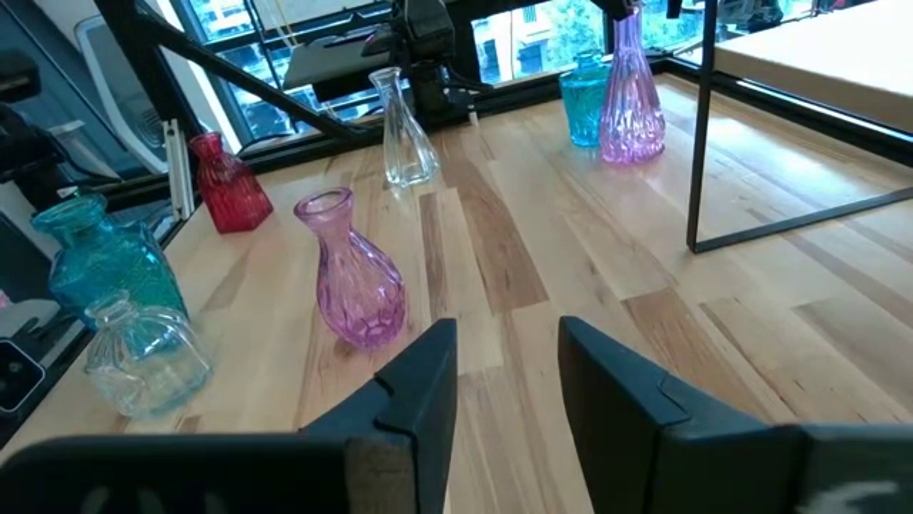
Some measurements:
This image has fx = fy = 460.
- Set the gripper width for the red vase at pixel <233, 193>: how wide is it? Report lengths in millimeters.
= 59
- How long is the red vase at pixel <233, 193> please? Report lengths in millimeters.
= 116
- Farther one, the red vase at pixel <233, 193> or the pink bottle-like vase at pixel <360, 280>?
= red vase
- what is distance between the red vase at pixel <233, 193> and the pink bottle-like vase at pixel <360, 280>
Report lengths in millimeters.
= 323
